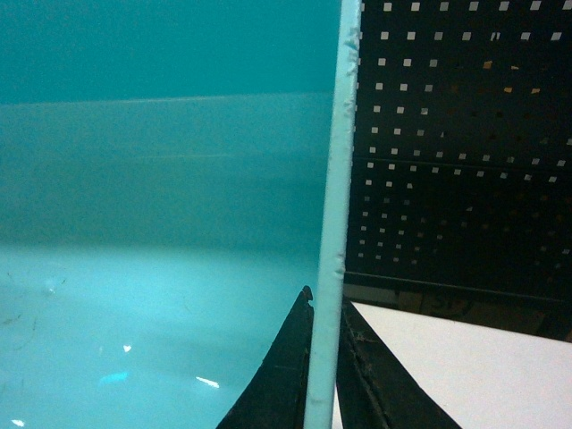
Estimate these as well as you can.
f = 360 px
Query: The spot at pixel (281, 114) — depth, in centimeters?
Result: Approximately 17.0cm.
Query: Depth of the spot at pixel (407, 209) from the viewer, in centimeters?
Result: The camera is 67.7cm from the spot at pixel (407, 209).
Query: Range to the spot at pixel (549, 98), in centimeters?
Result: That's 50.7cm.
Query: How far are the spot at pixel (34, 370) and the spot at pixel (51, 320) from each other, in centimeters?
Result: It comes to 2.3cm.
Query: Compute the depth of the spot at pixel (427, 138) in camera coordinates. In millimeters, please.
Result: It's roughly 576mm from the lens.
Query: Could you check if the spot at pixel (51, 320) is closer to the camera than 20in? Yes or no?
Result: Yes.
